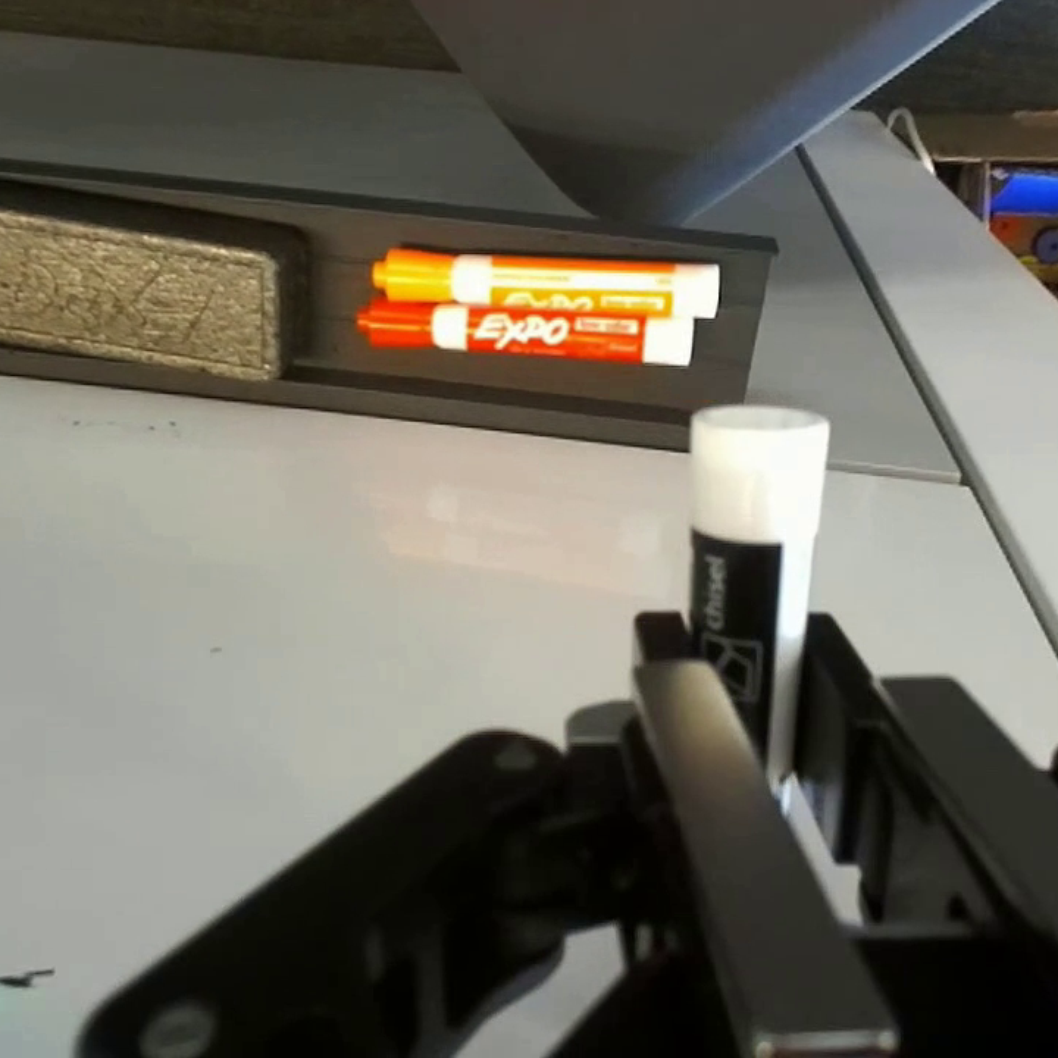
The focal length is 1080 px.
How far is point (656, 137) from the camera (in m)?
0.497
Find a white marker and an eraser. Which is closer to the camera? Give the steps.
White marker: pixel (758, 470), depth ≈ 14.0 cm
Eraser: pixel (106, 281), depth ≈ 38.3 cm
Compare the depths: 14.0 < 38.3
Answer: white marker
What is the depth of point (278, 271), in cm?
37.5
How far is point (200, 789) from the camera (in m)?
0.239
